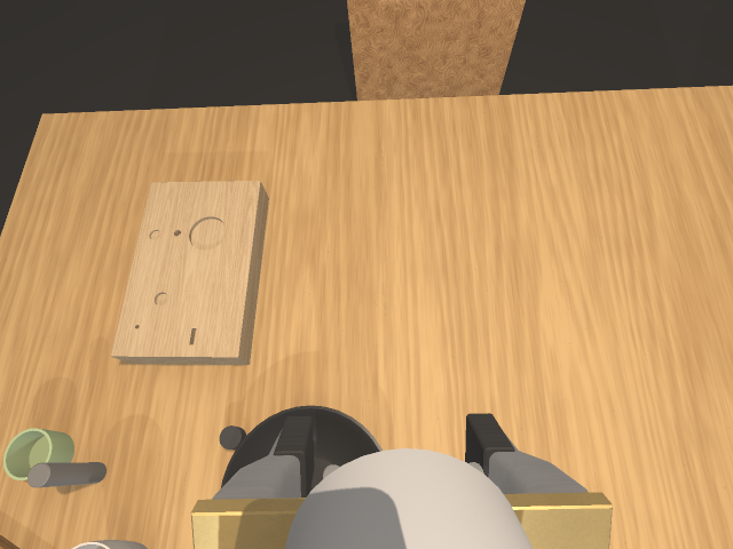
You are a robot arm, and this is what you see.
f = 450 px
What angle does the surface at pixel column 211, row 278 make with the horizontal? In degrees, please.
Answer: approx. 0 deg
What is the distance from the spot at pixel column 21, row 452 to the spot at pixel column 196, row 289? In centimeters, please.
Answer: approx. 24 centimeters
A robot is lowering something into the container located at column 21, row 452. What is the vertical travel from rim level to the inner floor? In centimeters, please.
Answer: approx. 3 centimeters
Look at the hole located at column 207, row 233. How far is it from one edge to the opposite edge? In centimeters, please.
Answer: approx. 4 centimeters
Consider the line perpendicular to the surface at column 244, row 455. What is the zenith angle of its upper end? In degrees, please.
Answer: approx. 60 deg
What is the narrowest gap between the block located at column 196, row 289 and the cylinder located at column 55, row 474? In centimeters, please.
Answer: approx. 11 centimeters
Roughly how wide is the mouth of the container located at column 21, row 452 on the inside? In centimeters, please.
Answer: approx. 4 centimeters
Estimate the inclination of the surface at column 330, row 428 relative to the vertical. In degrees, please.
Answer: approx. 46 deg
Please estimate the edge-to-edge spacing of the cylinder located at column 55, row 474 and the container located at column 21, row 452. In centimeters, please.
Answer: approx. 2 centimeters
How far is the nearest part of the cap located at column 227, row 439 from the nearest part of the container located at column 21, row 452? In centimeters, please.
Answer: approx. 16 centimeters
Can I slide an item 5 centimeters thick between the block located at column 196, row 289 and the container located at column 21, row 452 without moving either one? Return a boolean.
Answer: true
